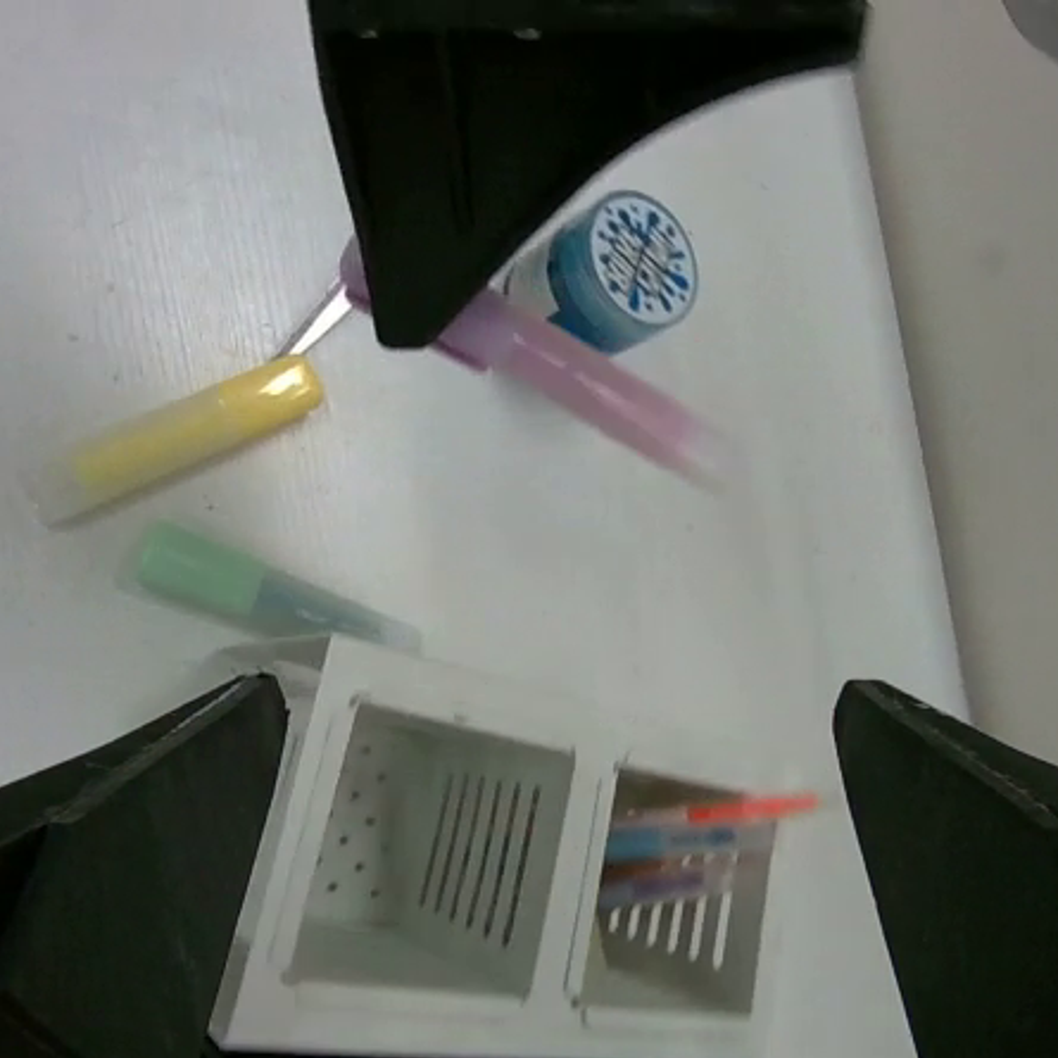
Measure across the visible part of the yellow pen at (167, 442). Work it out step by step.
Physical size ≈ 11.4 cm
Endpoints: (42, 517), (306, 361)
Size in the image = √((306 - 42)² + (517 - 361)²) = 307 px
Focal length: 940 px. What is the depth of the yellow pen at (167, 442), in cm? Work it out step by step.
Depth = focal length · physical size / size in the image = 940 · 11.4 / 307 = 34.9 cm
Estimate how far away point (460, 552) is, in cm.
42.6
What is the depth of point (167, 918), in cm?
10.9
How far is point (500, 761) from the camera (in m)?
0.33
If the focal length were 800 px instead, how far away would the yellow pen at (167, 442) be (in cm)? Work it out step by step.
Depth = focal length · physical size / size in the image = 800 · 11.4 / 307 = 29.7 cm
